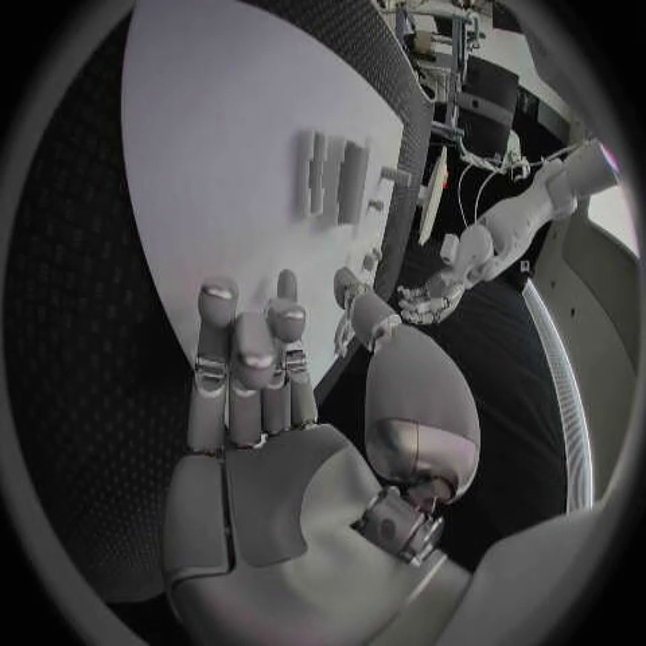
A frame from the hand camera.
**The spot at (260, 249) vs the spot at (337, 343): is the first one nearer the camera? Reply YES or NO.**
YES

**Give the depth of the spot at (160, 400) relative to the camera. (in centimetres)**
10.0 cm

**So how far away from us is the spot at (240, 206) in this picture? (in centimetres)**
10.1 cm

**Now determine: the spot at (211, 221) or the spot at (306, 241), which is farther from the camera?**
the spot at (306, 241)

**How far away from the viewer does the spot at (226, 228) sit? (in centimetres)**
9.9 cm

